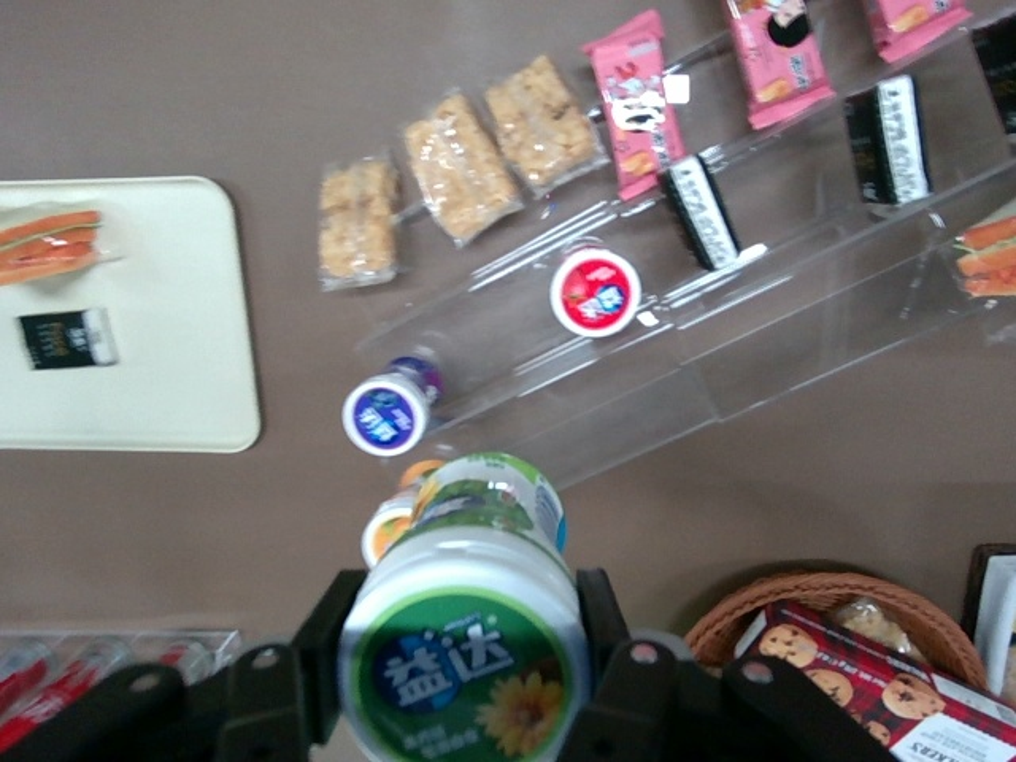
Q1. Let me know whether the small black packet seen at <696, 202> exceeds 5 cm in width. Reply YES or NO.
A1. NO

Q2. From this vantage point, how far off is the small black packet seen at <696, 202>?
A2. 38.8 cm

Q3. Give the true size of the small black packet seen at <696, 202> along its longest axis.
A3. 7.4 cm

